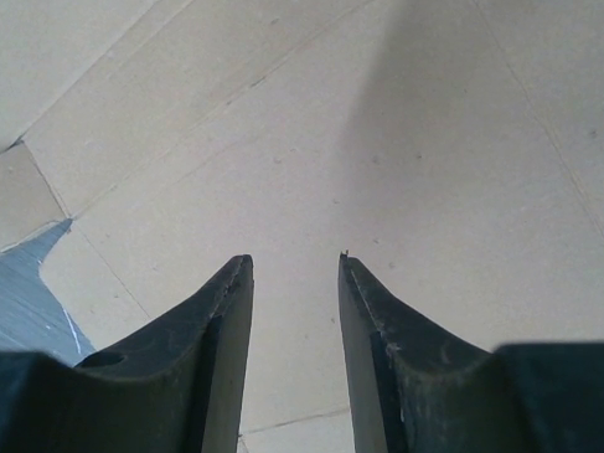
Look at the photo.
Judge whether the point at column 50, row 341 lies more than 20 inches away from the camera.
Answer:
no
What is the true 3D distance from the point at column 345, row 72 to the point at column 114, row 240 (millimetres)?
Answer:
About 181 millimetres.
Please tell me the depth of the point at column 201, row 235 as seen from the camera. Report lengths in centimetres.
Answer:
I'd say 27.8 centimetres.
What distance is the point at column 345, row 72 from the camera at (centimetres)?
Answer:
The point at column 345, row 72 sits about 21.1 centimetres away.
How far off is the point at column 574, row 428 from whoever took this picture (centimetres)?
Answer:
3.2 centimetres, roughly.
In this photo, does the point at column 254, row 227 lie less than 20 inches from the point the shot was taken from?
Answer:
yes
